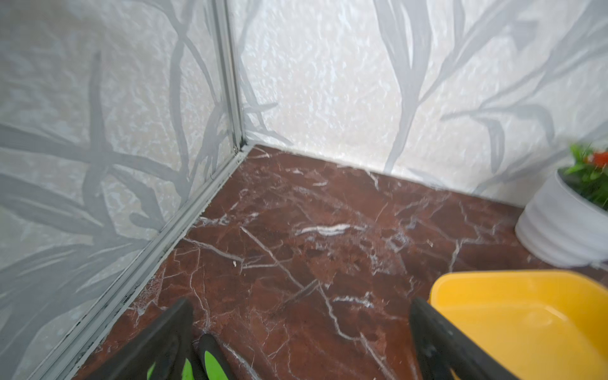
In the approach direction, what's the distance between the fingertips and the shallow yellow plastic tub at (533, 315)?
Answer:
12.2 cm
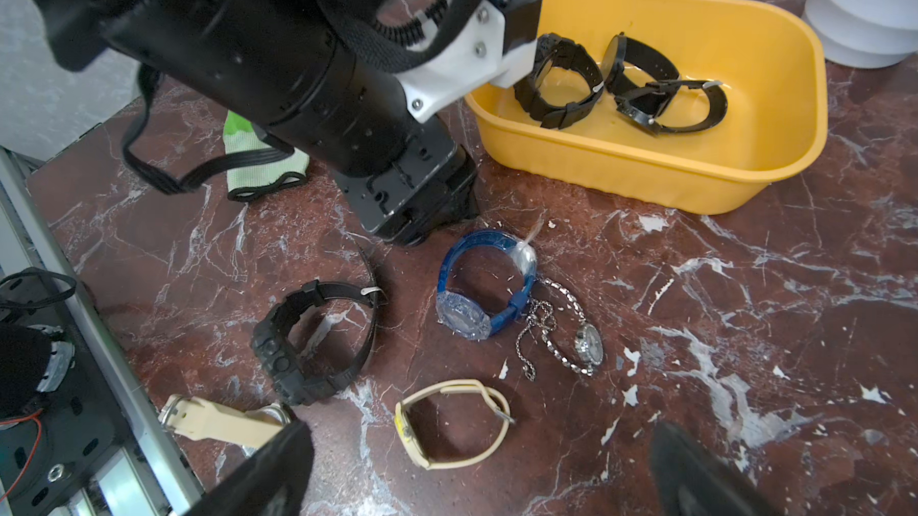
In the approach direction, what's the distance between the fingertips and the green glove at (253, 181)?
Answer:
24.2 cm
